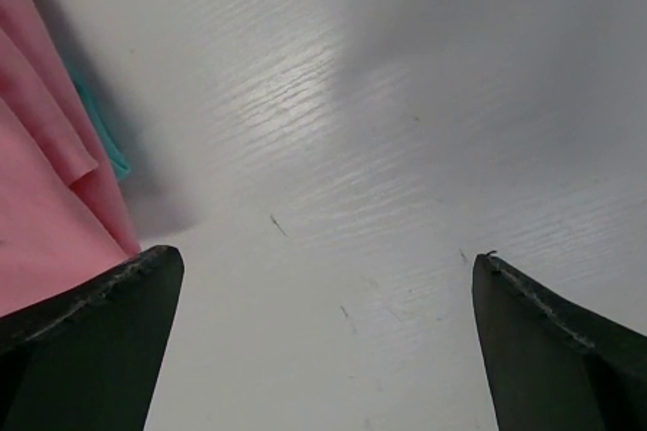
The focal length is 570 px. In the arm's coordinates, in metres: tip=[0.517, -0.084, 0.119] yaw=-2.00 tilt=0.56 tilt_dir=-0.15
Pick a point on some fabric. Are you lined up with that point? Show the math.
Fabric: at (5, 208)
Spot straight below the gripper: (374, 160)
Error right in the image ≈ -0.131 m
Error up in the image ≈ -0.008 m
Image right, in the arm's axes = (cos(yaw), sin(yaw)) = (cos(-2.00), sin(-2.00)) = (-0.416, -0.909)
Image up, in the arm's axes = (-sin(yaw), cos(yaw)) = (0.909, -0.416)
Move = error right × image right + error up × image up = -0.131 × (-0.416, -0.909) + (-0.008) × (0.909, -0.416) = (0.047, 0.122) m
Goal = tip + move = (0.517, -0.084) + (0.047, 0.122) = (0.564, 0.038) m
Length of the move = √(0.047² + 0.122²) = 0.131 m
Lined up (within 0.02 m)? 0.131 ≥ 0.02, so no
